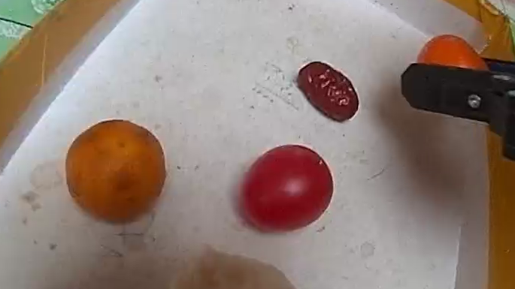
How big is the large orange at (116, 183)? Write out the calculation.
Real span ~ 3.2 cm
Edges: (113, 120), (118, 222)
Span in the image = sqrt((118 - 113)**2 + (222 - 120)**2) = 102 px
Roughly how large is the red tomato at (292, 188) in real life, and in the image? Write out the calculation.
Real span ~ 3.1 cm
Edges: (241, 188), (332, 188)
Span in the image = 332 - 241 = 91 px
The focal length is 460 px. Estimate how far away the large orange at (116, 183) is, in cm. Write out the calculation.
Distance from the camera = focal length * real span / span in the image = 460 * 3.2 / 102 = 14.4 cm
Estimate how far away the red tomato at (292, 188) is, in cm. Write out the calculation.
Distance from the camera = focal length * real span / span in the image = 460 * 3.1 / 91 = 15.7 cm
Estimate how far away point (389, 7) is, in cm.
24.5
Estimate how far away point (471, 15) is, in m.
0.224
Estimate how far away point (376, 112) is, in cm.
20.9
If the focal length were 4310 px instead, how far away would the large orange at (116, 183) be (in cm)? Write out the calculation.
Distance from the camera = focal length * real span / span in the image = 4310 * 3.2 / 102 = 135.2 cm
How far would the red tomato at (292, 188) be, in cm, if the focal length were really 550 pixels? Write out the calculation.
Distance from the camera = focal length * real span / span in the image = 550 * 3.1 / 91 = 18.7 cm
